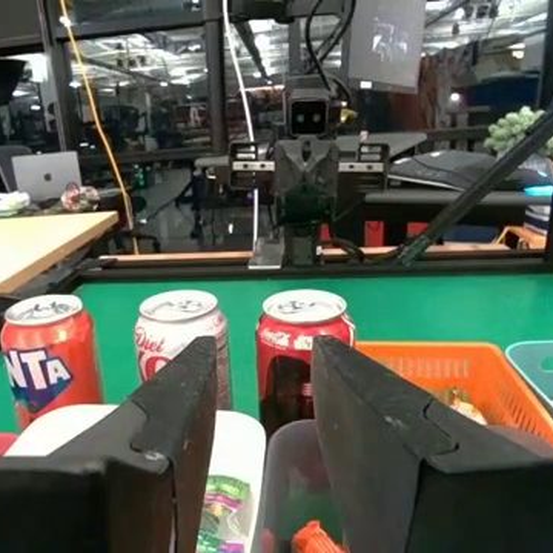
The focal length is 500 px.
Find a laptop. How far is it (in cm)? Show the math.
Position in the image: (46, 171)
Opposite edges: (16, 180), (79, 173)
Apparent span = √((79 - 16)² + (180 - 173)²) = 63 px
Physical span ≈ 29.7 cm
Depth = focal length · physical span / apparent span = 500 · 29.7 / 63 = 235.7 cm
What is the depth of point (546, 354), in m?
0.377
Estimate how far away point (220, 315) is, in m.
0.340
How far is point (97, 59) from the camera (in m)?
3.553
